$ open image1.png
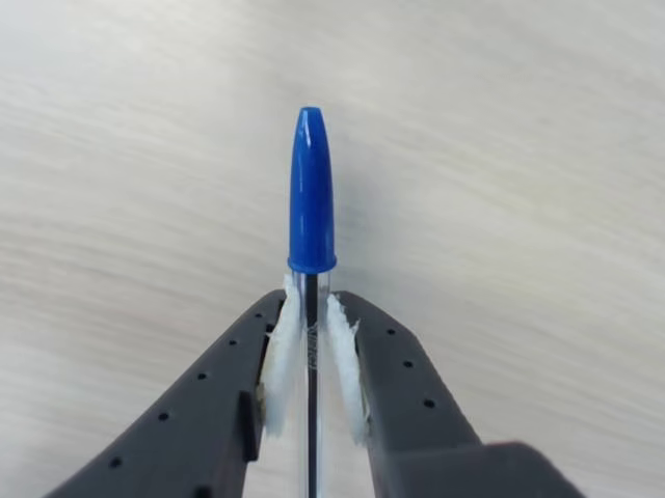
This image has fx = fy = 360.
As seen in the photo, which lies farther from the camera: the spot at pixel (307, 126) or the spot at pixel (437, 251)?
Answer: the spot at pixel (437, 251)
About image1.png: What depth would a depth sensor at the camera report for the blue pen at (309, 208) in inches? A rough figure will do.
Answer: about 4 inches
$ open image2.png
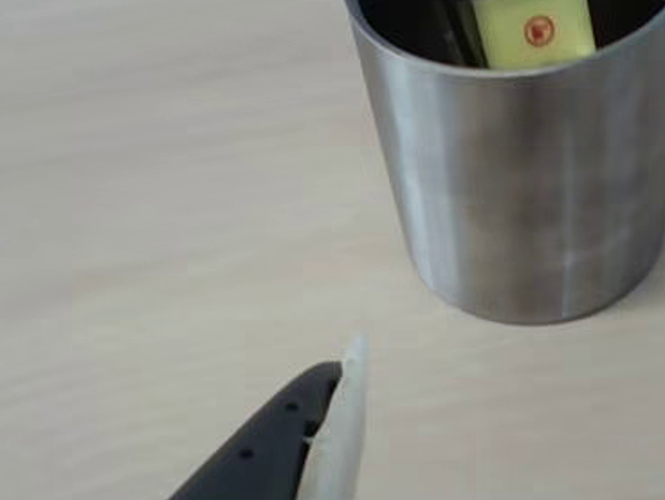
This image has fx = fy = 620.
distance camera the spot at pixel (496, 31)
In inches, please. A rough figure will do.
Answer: about 8 inches
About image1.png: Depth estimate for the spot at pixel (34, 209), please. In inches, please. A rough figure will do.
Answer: about 5 inches
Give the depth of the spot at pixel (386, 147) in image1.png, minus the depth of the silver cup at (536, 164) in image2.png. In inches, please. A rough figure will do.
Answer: -3 inches
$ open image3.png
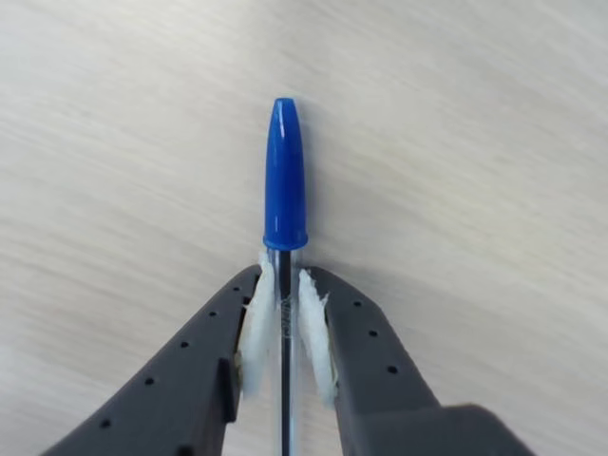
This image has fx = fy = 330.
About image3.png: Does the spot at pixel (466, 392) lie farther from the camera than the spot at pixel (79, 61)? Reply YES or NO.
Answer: YES
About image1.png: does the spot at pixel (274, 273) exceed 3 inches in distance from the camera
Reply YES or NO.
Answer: YES
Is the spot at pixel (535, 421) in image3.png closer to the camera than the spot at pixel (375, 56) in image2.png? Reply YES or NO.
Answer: YES
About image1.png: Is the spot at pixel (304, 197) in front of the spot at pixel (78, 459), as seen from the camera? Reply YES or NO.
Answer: YES
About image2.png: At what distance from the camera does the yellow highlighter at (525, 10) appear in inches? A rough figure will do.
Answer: about 7 inches
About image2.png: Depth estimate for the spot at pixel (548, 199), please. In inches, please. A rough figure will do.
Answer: about 8 inches
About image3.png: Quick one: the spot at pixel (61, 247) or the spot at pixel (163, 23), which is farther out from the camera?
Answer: the spot at pixel (61, 247)
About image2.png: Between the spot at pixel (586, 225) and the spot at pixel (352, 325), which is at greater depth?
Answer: the spot at pixel (352, 325)
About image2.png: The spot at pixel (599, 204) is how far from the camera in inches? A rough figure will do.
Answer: about 8 inches
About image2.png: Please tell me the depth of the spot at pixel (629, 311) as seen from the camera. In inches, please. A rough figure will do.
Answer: about 9 inches
